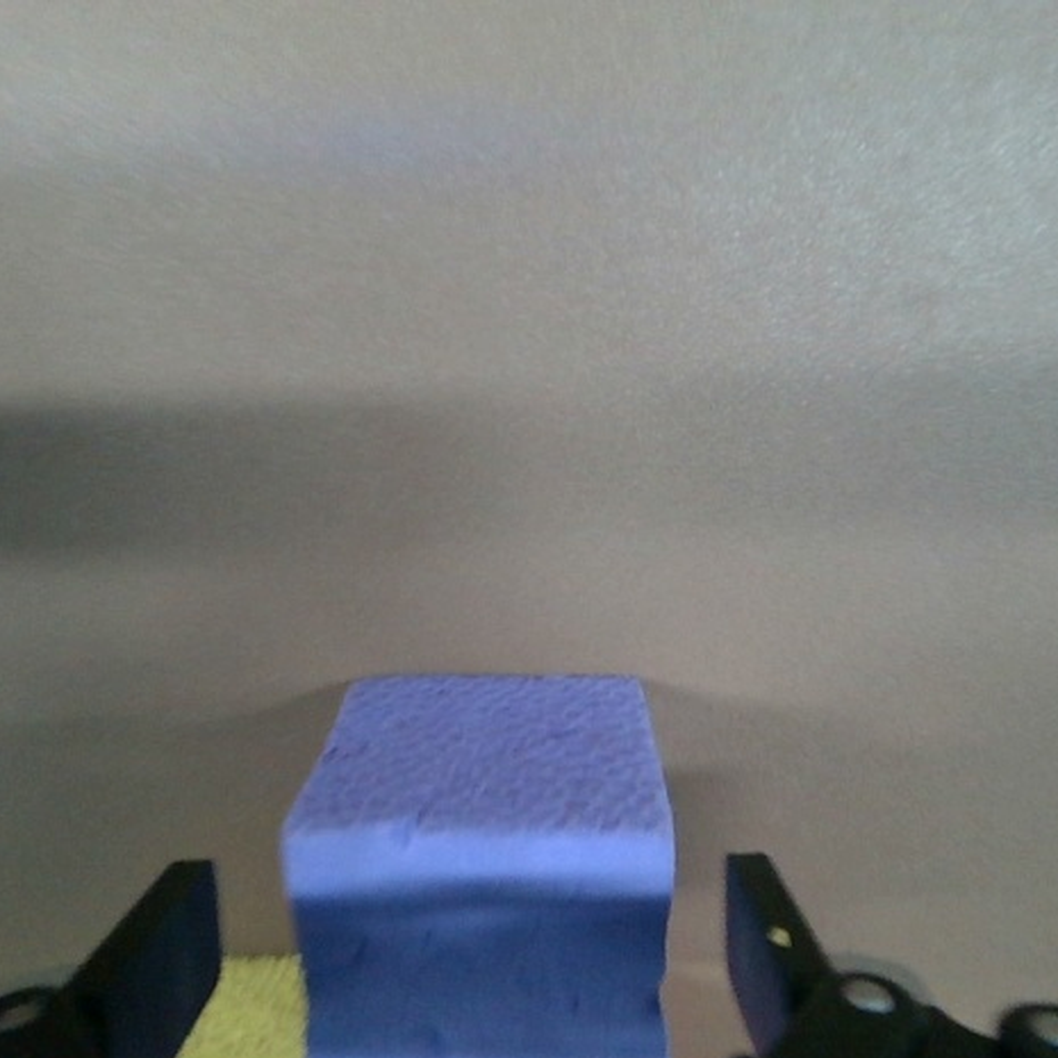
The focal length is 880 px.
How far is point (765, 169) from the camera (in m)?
0.159
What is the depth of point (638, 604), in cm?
17.9
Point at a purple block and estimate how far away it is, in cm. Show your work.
Pixel: (478, 831)
Edge pixels: (287, 883), (672, 883)
Size in the image = 672 - 287 = 385 px
Real size ≈ 5.6 cm
Distance = focal length * real size / size in the image = 880 * 5.6 / 385 = 12.8 cm
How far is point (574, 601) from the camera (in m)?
0.179
